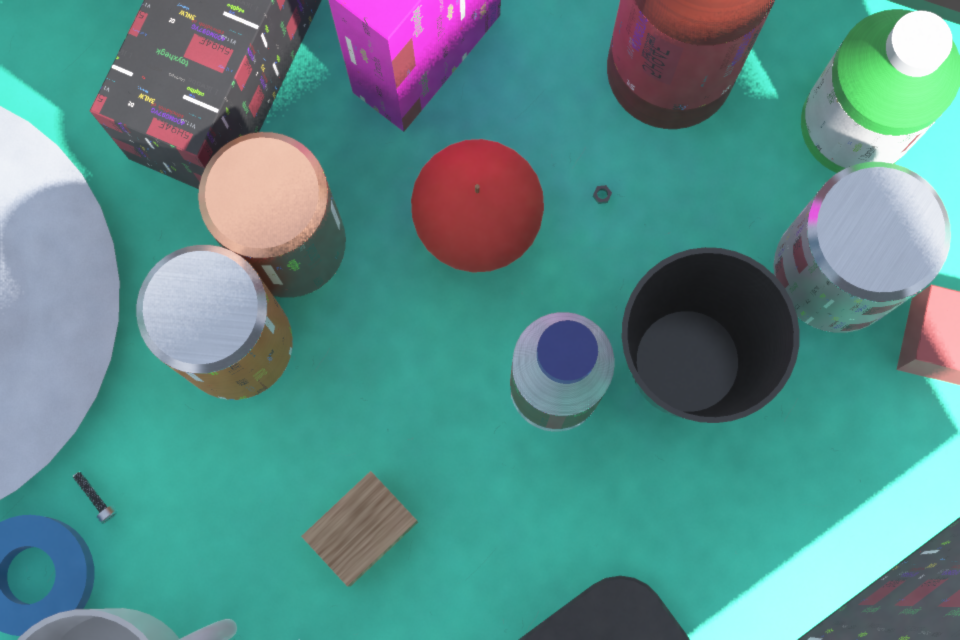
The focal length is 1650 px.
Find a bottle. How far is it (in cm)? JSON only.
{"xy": [881, 89], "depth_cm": 85.1}
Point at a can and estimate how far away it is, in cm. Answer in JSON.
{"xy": [274, 212], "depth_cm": 83.8}
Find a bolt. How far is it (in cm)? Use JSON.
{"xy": [95, 499], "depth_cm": 92.8}
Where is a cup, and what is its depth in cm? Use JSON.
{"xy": [710, 335], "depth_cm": 94.7}
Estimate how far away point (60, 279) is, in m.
0.947
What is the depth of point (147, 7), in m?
0.880
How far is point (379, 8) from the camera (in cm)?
81.2
